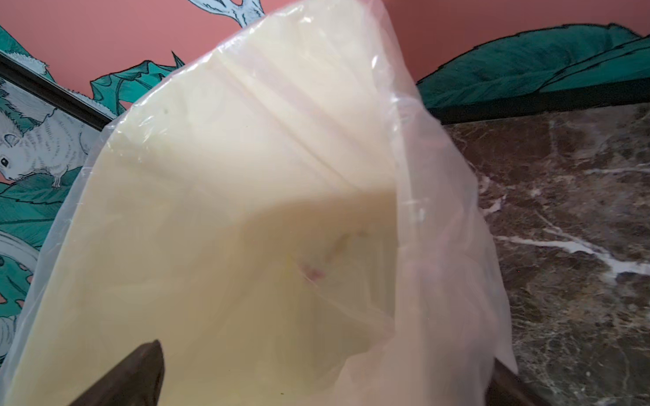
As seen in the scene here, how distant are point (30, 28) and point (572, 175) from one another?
0.76m

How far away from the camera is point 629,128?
286 millimetres

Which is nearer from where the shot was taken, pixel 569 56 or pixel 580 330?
pixel 580 330

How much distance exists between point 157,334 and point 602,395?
331 millimetres

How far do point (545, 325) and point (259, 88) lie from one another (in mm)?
295

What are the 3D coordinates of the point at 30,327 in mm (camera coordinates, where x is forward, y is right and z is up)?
(154, -162, -64)

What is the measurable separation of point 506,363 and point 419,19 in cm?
30.5

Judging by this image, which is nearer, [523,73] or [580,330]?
[580,330]

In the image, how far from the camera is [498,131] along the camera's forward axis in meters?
0.34

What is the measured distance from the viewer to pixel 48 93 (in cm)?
57.5

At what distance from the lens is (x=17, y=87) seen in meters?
0.55

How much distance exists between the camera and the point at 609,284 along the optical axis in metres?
0.26

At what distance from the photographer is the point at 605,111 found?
11.73 inches

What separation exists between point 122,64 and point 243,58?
43.5 centimetres

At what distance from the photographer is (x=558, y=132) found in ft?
1.02

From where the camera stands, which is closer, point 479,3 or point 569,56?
point 479,3

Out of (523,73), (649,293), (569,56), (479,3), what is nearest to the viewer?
(649,293)

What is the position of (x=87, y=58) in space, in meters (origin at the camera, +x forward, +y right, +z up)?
(0.476, -0.413, 0.235)

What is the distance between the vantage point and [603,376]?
0.24 m

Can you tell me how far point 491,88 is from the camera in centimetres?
36.4

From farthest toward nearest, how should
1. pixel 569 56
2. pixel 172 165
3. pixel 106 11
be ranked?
pixel 106 11 → pixel 569 56 → pixel 172 165

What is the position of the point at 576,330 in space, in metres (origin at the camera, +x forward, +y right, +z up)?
(0.257, 0.203, -0.096)

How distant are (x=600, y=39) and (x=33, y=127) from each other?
0.91m
